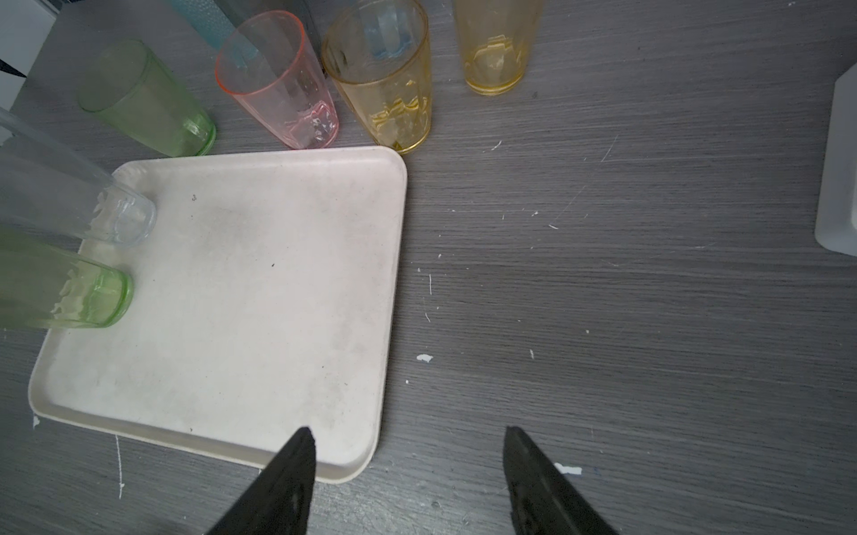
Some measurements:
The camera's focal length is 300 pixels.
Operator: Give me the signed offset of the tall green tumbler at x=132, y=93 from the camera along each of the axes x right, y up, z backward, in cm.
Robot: -26.0, 15.1, -27.5
